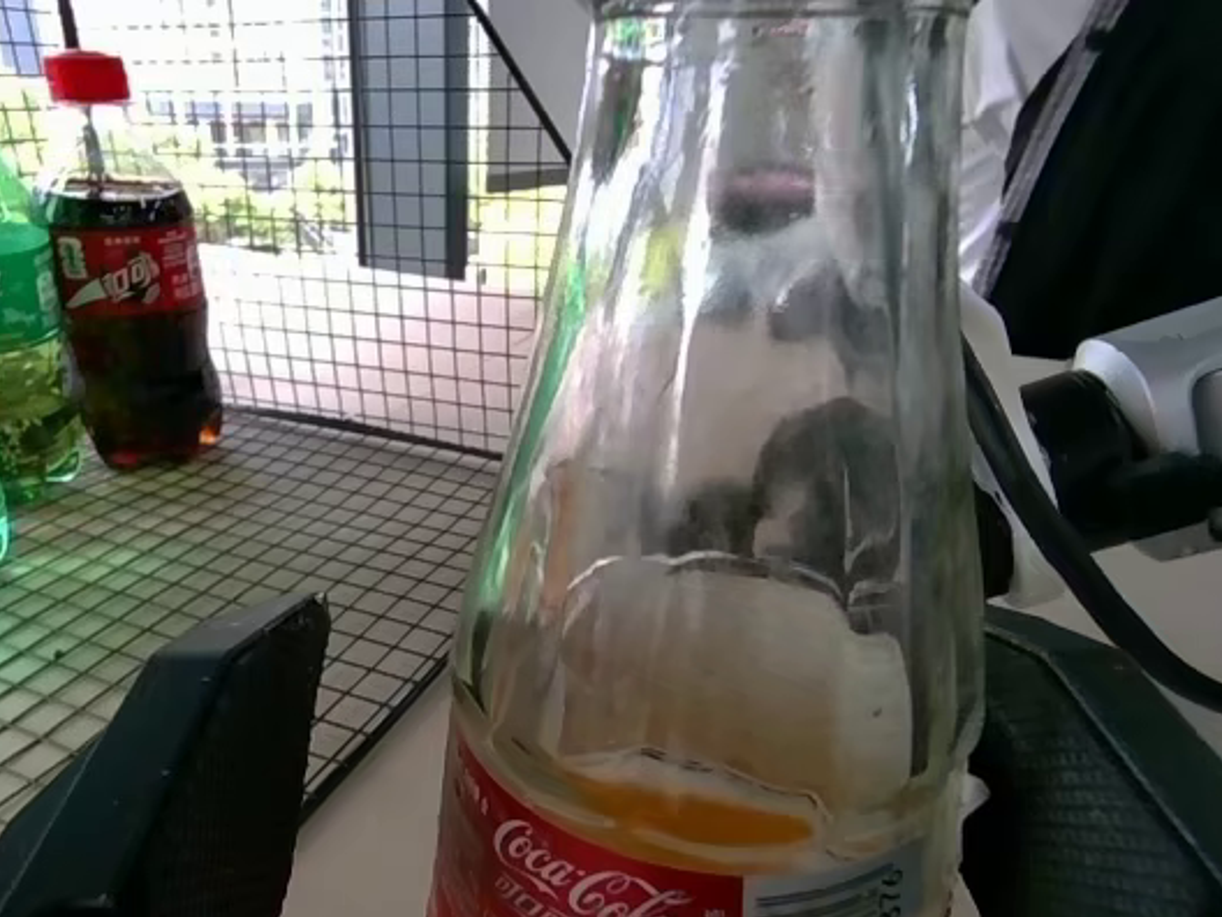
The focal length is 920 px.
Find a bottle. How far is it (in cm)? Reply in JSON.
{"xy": [121, 221], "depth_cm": 34.6}
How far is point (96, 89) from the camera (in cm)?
33.7
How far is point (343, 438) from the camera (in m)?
0.430
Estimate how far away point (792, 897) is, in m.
0.068
